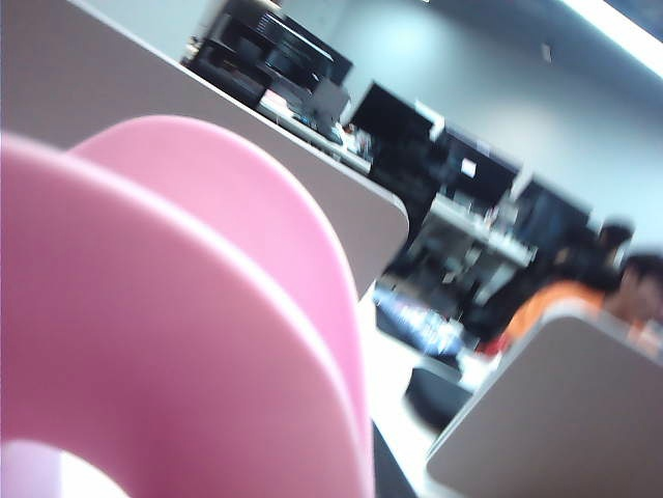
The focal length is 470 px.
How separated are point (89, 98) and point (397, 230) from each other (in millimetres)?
348

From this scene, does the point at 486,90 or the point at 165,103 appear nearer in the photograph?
the point at 165,103

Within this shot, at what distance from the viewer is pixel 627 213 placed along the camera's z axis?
4264mm

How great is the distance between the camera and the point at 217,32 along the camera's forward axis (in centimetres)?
281.1

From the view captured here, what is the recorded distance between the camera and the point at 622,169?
168.46 inches

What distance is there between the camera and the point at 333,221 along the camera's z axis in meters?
0.518

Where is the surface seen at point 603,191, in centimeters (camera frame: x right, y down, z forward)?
(243.0, -51.2, 432.7)

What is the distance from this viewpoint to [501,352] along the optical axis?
1.229m

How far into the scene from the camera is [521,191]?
4268mm

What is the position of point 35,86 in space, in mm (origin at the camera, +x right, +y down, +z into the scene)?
(-307, -163, 480)

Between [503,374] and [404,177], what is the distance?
90.79 inches

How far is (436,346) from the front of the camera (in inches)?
42.29

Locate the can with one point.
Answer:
(156,312)

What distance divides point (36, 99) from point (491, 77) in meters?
4.726

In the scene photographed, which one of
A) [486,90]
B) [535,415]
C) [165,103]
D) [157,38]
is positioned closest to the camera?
[165,103]

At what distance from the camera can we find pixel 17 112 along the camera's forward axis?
0.490m

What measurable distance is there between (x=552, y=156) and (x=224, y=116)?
457.4 cm

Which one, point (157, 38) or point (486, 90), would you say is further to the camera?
point (486, 90)
